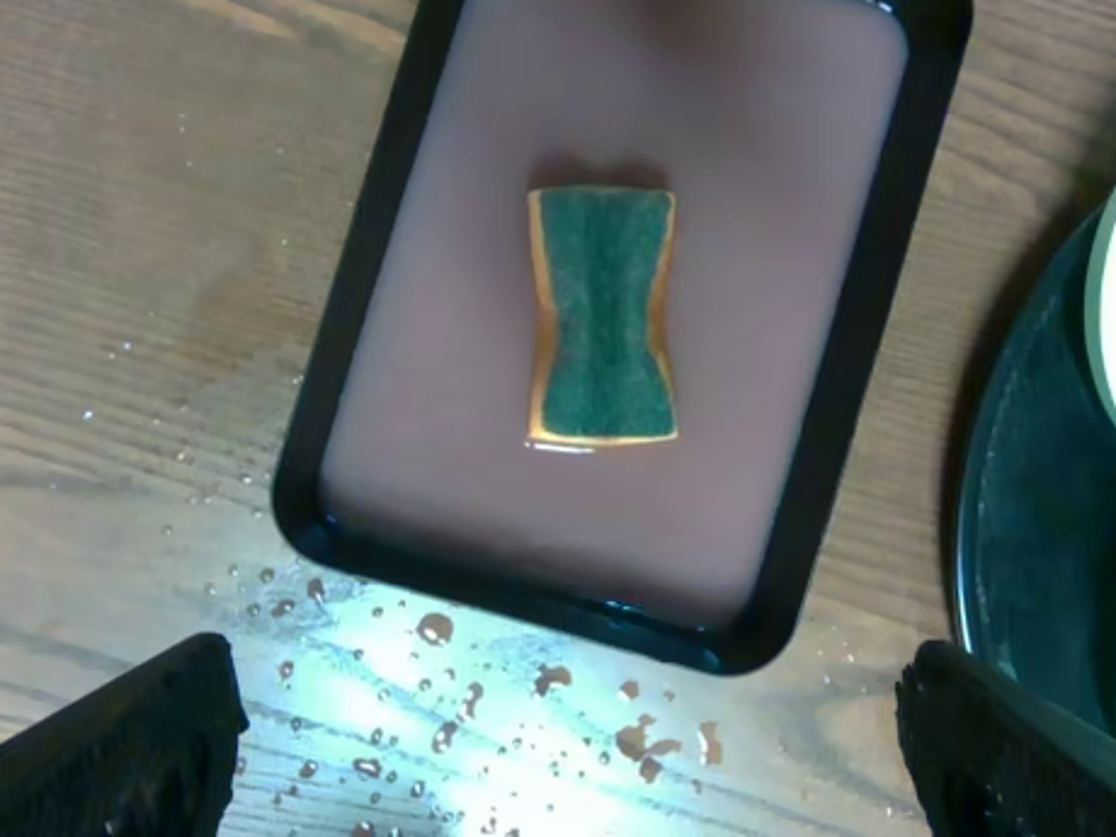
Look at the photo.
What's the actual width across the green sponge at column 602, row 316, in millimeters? 46 mm or so.
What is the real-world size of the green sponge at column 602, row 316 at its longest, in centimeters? 9.4 cm or so.
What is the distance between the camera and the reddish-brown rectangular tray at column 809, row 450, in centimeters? Maybe 31.2 cm.
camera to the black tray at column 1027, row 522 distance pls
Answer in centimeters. The camera is 31.9 cm from the black tray at column 1027, row 522.
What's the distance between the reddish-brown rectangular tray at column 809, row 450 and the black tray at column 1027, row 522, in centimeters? 9.7 cm
